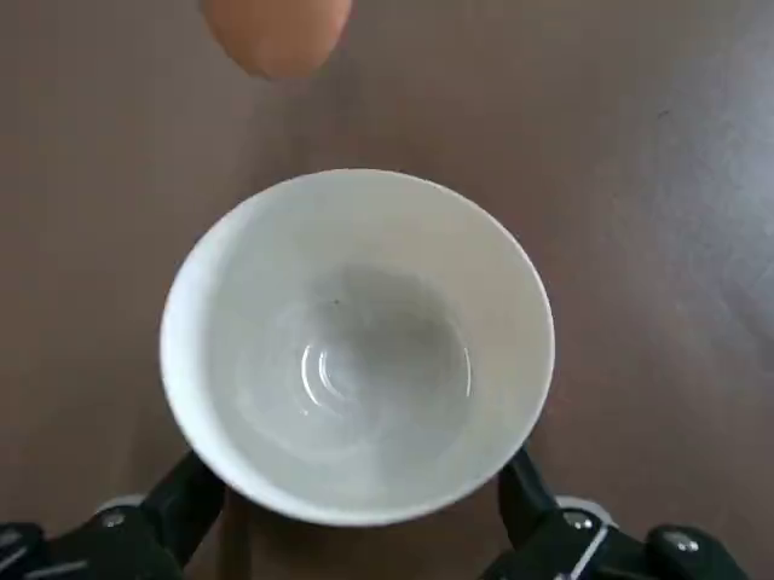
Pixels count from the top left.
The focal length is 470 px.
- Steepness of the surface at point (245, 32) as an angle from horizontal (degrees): 85 degrees
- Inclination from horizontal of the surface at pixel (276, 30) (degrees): 85 degrees
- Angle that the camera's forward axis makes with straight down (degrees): 29 degrees
